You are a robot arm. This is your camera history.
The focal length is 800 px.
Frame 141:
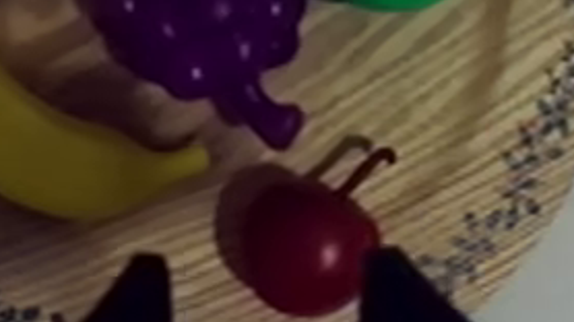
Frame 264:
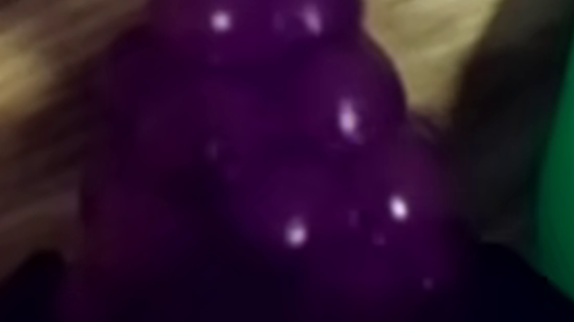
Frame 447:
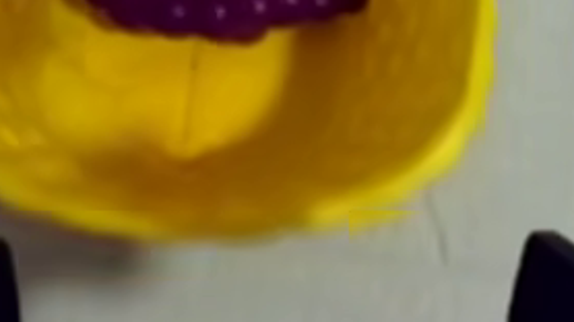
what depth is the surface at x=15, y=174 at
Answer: 23.0 cm.
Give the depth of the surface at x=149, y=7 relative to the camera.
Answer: 31.7 cm.
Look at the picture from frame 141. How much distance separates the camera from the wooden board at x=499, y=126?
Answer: 31.6 cm.
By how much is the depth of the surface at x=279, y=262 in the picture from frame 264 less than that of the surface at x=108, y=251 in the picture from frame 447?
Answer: 23.4 cm.
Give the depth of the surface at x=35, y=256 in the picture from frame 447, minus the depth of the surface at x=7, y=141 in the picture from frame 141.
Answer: 8.1 cm.
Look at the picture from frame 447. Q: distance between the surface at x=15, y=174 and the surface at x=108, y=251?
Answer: 11.4 cm.
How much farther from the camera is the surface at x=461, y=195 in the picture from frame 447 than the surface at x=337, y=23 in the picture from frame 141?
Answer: 5.2 cm.
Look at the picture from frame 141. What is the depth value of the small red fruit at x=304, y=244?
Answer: 27.6 cm.
